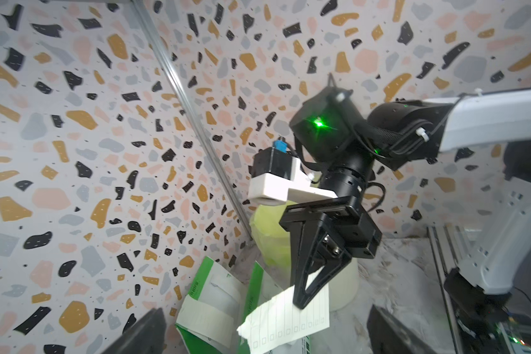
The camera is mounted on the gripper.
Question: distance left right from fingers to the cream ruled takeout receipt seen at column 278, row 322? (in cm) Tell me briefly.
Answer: 1.1 centimetres to the right.

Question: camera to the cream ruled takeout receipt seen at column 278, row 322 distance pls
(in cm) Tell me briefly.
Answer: Close to 20.7 centimetres.

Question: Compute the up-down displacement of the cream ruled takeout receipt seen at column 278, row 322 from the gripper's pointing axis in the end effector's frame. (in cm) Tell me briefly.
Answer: Approximately 10.7 centimetres down.

